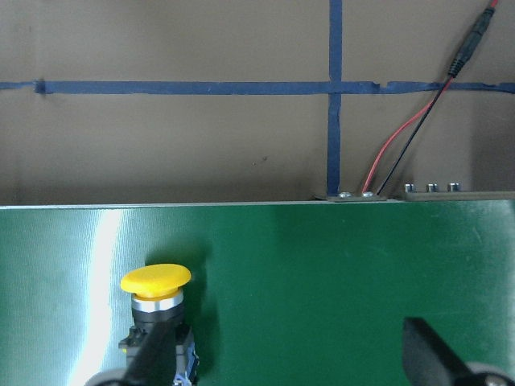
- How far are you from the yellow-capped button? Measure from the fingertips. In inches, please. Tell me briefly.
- The separation between the fingertips and the yellow-capped button measures 3.5 in.
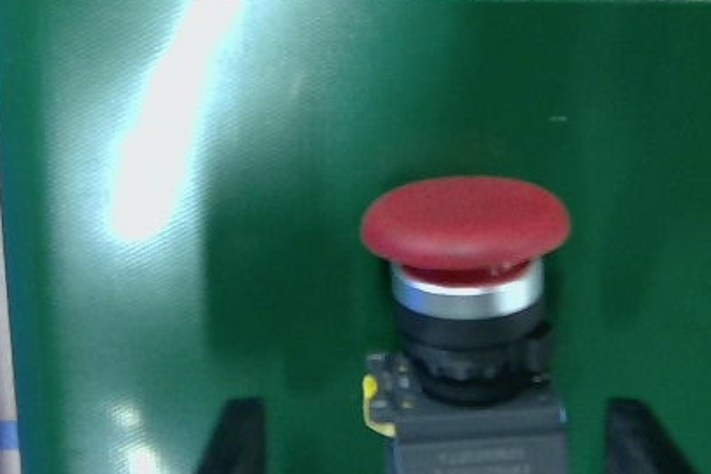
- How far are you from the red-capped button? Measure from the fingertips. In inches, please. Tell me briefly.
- The separation between the fingertips and the red-capped button measures 1.6 in.
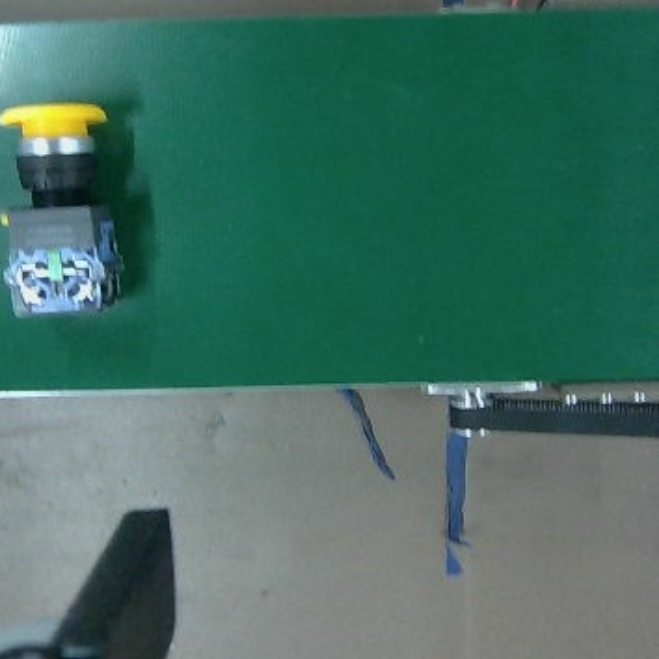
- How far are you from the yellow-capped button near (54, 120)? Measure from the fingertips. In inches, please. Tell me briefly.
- The separation between the fingertips and the yellow-capped button near (54, 120) measures 9.6 in.
